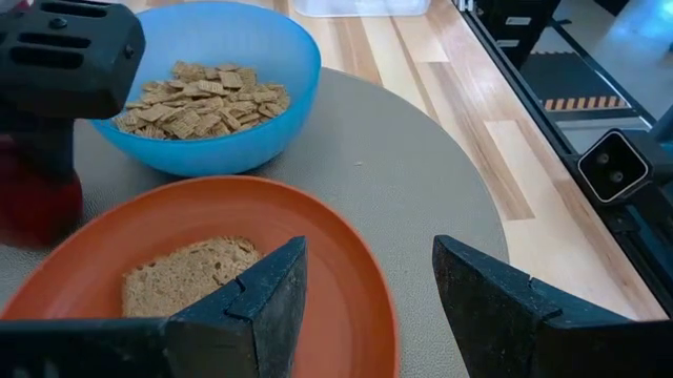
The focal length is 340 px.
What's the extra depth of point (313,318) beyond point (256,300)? About 13.4 centimetres.
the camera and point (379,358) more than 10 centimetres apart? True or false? true
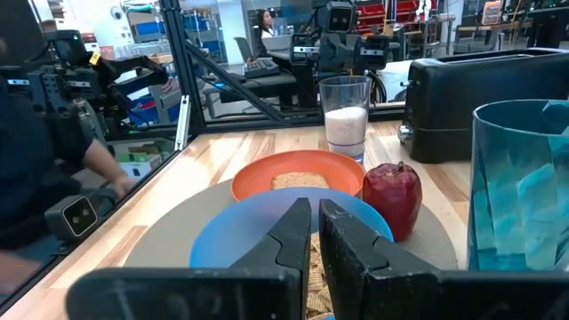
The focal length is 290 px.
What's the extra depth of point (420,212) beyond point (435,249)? About 6.2 centimetres.
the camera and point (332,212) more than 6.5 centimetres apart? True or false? true
